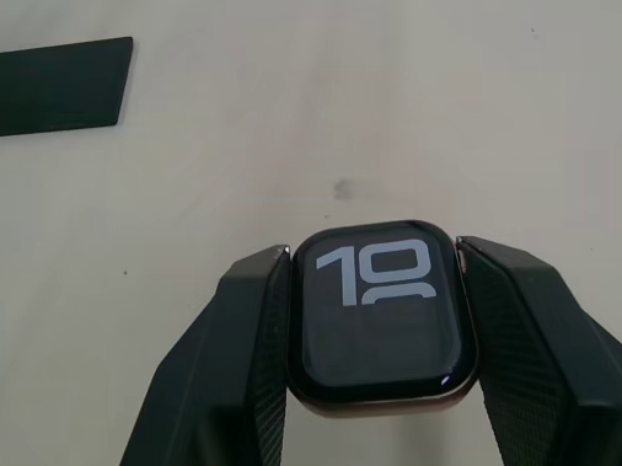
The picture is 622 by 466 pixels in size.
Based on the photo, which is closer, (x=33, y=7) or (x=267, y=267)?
(x=267, y=267)

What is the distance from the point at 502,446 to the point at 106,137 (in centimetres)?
19.0

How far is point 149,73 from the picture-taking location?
0.733ft

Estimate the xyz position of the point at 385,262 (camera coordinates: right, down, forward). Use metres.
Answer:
(0.014, 0.006, 0.094)

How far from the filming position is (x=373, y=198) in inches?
6.95

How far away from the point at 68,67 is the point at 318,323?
20.5 centimetres

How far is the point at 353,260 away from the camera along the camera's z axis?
0.096 m

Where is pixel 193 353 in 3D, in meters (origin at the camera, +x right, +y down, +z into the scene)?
(-0.016, 0.016, 0.066)

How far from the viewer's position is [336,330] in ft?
0.285

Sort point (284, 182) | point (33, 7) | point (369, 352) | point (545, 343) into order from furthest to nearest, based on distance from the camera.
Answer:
point (33, 7)
point (284, 182)
point (369, 352)
point (545, 343)

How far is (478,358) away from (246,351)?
41 mm

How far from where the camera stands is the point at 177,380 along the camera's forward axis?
0.208ft

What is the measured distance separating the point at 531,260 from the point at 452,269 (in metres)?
0.015

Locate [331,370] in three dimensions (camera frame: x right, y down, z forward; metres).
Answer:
(0.004, 0.023, 0.083)

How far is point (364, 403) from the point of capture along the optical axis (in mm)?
81

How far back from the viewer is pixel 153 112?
0.211 m

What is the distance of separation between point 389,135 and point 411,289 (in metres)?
0.113

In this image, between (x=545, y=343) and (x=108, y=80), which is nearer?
(x=545, y=343)

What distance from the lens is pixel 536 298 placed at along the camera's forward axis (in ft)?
0.223

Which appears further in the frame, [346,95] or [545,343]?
[346,95]

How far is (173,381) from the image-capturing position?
0.208ft

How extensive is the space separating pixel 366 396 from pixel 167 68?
19.2 cm

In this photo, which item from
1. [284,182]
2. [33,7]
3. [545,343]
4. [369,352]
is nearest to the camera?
[545,343]
